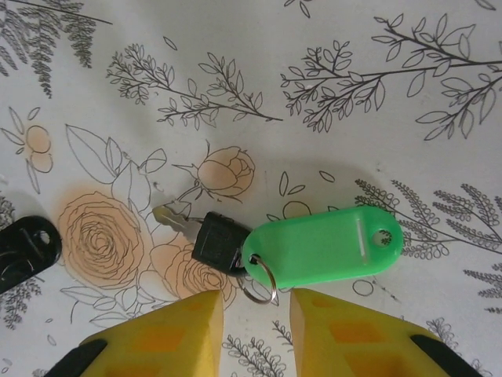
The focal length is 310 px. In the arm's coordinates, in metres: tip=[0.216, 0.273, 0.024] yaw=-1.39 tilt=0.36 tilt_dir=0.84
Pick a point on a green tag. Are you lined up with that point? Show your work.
Green tag: pixel (328, 247)
Where the gripper would land: (264, 287)
Error right in the picture: about 0.020 m
Error up in the picture: about 0.017 m
Picture right, in the arm's axes = (cos(yaw), sin(yaw)) = (cos(-1.39), sin(-1.39)) = (0.180, -0.984)
Picture up, in the arm's axes = (-sin(yaw), cos(yaw)) = (0.984, 0.180)
Move = error right * picture right + error up * picture up = 0.020 * (0.180, -0.984) + 0.017 * (0.984, 0.180) = (0.020, -0.017) m
New position = tip + move = (0.216, 0.273) + (0.020, -0.017) = (0.236, 0.256) m
Length of the move = sqrt(0.020^2 + (-0.017)^2) = 0.026 m
Lined up (within 0.02 m)? 0.026 >= 0.02, so no
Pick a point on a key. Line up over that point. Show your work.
Key: pixel (218, 239)
Where the gripper would land: (264, 287)
Error right in the picture: about -0.014 m
Error up in the picture: about 0.018 m
Picture right, in the arm's axes = (cos(yaw), sin(yaw)) = (cos(-1.39), sin(-1.39)) = (0.180, -0.984)
Picture up, in the arm's axes = (-sin(yaw), cos(yaw)) = (0.984, 0.180)
Move = error right * picture right + error up * picture up = -0.014 * (0.180, -0.984) + 0.018 * (0.984, 0.180) = (0.015, 0.017) m
New position = tip + move = (0.216, 0.273) + (0.015, 0.017) = (0.231, 0.290) m
Length of the move = sqrt(0.015^2 + 0.017^2) = 0.023 m
Lined up to begin with (within 0.02 m)? 0.023 >= 0.02, so no
